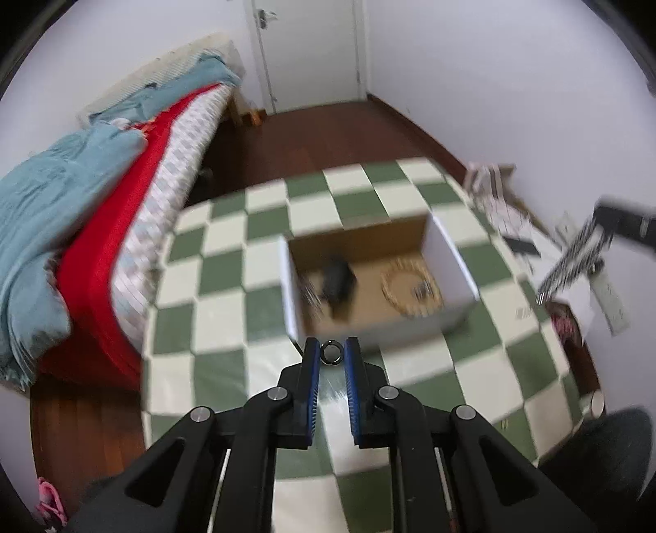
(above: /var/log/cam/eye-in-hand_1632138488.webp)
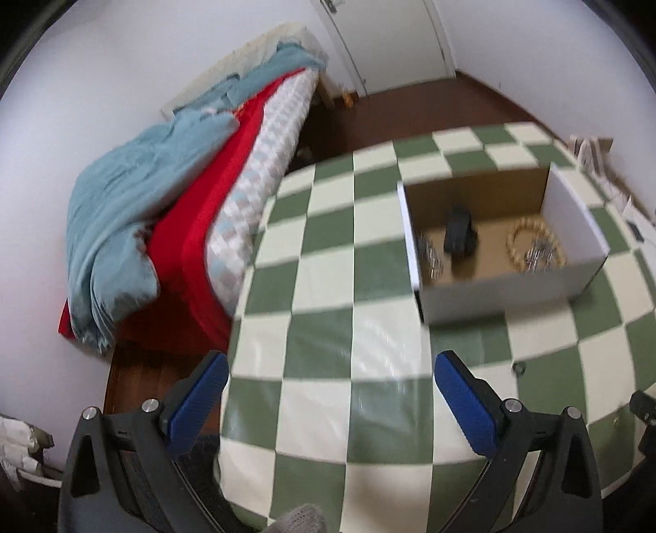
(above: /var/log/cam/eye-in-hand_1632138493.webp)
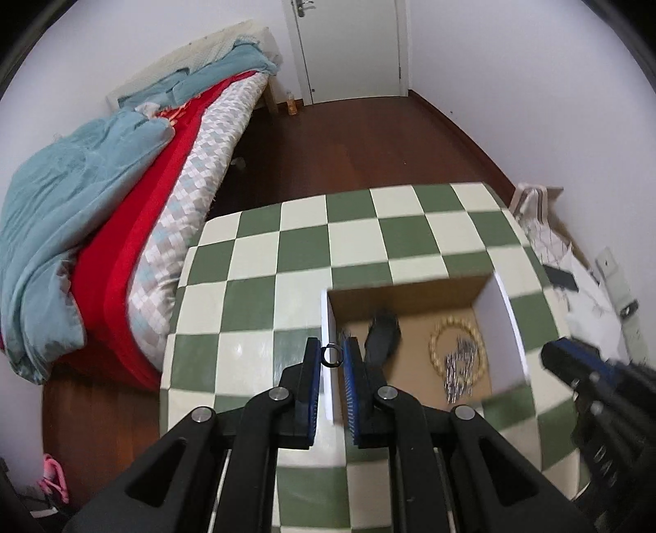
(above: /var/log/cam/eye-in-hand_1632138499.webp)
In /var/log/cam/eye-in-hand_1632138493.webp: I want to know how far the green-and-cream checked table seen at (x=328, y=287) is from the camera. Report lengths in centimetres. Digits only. 29.0
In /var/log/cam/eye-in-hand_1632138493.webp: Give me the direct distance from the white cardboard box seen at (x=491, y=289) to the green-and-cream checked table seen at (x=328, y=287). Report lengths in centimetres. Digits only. 17.8
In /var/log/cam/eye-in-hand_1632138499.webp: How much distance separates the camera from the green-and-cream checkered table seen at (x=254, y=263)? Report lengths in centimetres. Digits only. 35.3
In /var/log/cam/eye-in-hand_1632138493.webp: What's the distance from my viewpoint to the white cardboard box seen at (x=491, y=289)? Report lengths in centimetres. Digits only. 15.8
